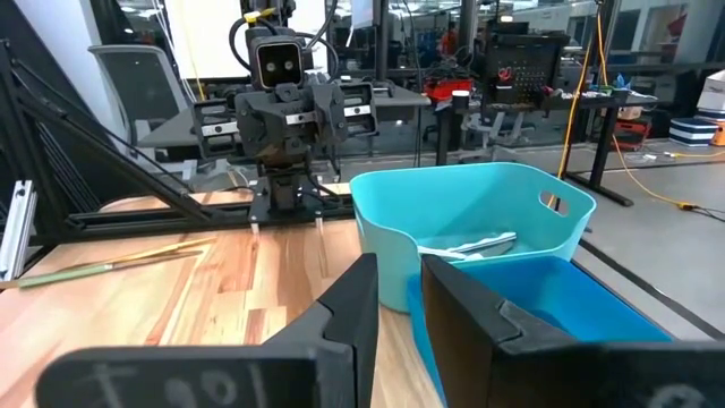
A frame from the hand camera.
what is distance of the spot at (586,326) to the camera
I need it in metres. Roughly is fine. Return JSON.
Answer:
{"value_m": 0.37}
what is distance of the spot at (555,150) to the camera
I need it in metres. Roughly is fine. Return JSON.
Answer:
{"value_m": 3.59}
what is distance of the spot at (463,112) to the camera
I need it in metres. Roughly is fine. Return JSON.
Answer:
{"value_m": 2.29}
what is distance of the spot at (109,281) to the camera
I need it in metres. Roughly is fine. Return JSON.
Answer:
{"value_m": 0.49}
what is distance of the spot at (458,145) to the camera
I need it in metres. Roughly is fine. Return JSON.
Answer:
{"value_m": 3.57}
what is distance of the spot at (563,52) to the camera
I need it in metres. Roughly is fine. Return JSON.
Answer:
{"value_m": 2.14}
